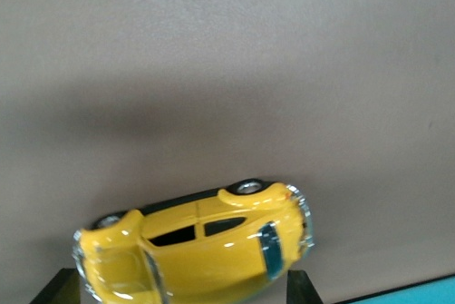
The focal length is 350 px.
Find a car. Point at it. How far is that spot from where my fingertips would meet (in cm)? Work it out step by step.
Where the fingertips would meet: pixel (184, 278), depth ~ 16.4 cm
Car: pixel (192, 254), depth ~ 14.2 cm
Forward = object depth - fingertip depth = 14.2 - 16.4 = -2.2 cm
Right of the fingertips ~ 0.5 cm
Down from the fingertips ~ -1.8 cm
Distance = sqrt(forward**2 + right**2 + down**2) = sqrt((-2.2)**2 + 0.5**2 + (-1.8)**2) = 2.9 cm
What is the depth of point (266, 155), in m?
0.169
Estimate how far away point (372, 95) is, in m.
0.164
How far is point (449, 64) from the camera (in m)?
0.162
